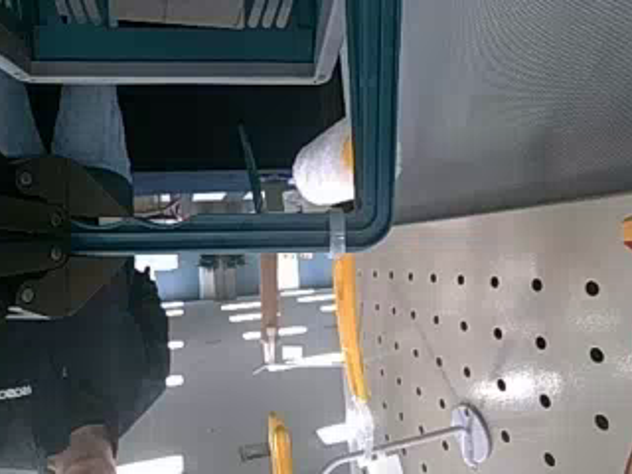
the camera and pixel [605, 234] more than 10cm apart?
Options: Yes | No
Yes
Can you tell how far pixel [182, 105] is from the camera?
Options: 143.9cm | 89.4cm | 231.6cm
143.9cm
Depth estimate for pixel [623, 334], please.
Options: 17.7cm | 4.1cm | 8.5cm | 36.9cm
17.7cm
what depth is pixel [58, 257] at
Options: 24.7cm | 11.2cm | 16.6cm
11.2cm
